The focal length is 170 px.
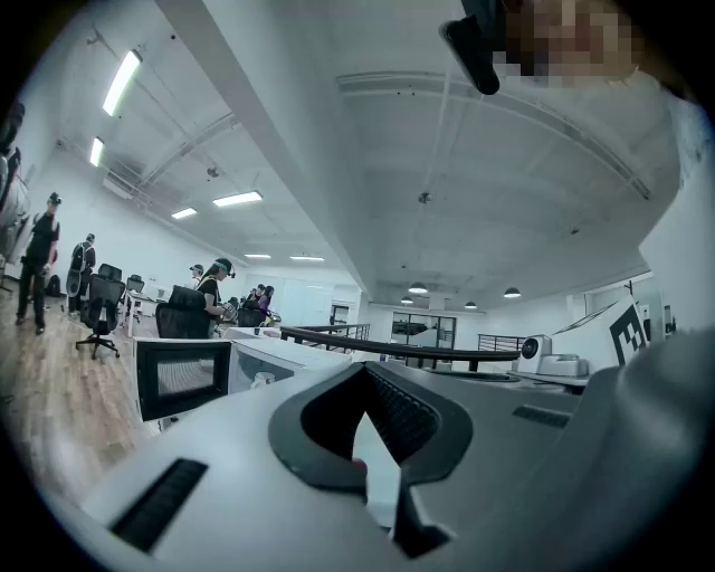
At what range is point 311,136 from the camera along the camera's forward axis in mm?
1093

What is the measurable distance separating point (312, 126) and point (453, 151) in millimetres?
1976

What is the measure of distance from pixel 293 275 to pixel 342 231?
4.105 metres

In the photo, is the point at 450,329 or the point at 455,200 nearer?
the point at 455,200

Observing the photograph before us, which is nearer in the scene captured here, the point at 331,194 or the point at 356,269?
the point at 331,194

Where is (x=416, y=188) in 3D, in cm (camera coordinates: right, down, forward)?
(103.1, -166.4, 269.9)

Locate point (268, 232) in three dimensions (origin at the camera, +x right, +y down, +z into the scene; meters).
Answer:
(-2.983, -1.615, 5.119)

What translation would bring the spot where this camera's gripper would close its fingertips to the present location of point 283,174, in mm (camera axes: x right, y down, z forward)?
(-592, -884, 1012)

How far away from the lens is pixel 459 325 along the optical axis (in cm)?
616.8

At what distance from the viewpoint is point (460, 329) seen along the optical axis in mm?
6132

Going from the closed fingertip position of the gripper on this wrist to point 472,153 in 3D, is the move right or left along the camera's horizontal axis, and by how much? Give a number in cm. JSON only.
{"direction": "right", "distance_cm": 161.1}

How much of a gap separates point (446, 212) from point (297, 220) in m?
3.734

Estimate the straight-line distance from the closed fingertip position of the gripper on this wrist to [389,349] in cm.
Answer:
114.2

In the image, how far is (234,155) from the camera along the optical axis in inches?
88.27

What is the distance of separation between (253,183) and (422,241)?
431.7cm

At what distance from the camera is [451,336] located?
20.274 feet

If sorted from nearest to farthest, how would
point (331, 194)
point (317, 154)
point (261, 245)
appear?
1. point (317, 154)
2. point (331, 194)
3. point (261, 245)

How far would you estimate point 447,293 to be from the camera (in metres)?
6.152

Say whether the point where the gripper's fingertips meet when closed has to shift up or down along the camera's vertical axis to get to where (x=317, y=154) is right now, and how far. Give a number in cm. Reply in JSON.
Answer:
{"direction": "up", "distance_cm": 117.2}

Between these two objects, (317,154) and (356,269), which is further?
(356,269)

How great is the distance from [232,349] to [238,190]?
427.5 centimetres

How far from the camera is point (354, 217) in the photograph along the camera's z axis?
8.849ft

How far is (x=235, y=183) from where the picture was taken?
2.955 m

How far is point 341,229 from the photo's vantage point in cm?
217.0

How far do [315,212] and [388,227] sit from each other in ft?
8.708

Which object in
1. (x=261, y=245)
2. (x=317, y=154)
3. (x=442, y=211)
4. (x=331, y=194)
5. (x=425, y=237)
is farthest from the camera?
(x=261, y=245)

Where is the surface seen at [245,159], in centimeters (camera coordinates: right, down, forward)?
(-207.7, -224.9, 234.7)
